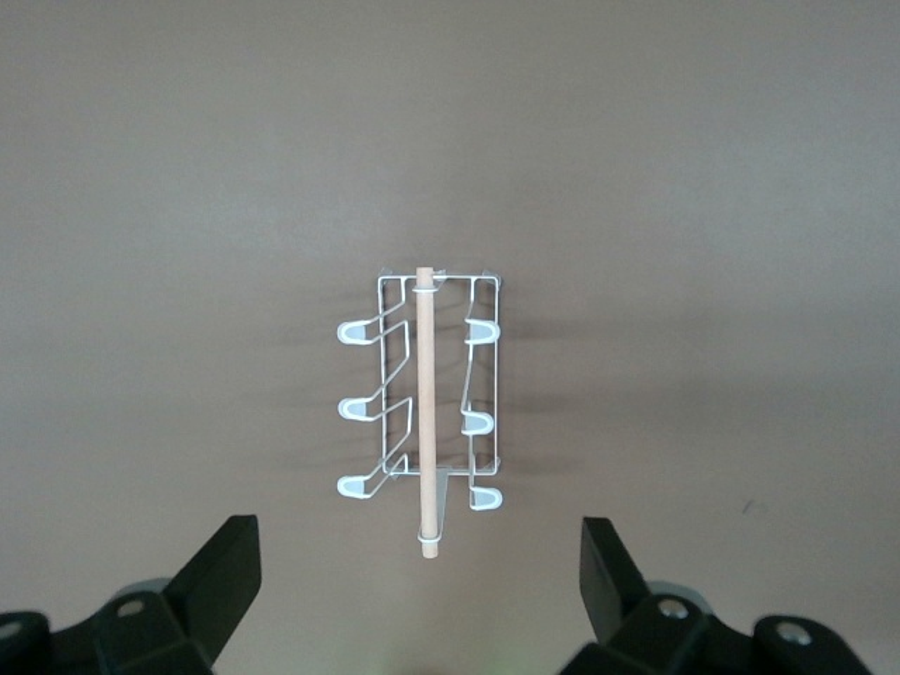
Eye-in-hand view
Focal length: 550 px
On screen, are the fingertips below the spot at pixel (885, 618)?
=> No.
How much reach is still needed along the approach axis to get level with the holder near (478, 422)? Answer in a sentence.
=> To be level with the holder near (478, 422), the gripper must still advance 30.3 cm.
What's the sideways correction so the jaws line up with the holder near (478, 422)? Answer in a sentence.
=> Lining my fingers up with the holder near (478, 422) takes a sideways move of 3.1 cm right.
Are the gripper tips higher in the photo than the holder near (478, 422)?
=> No.
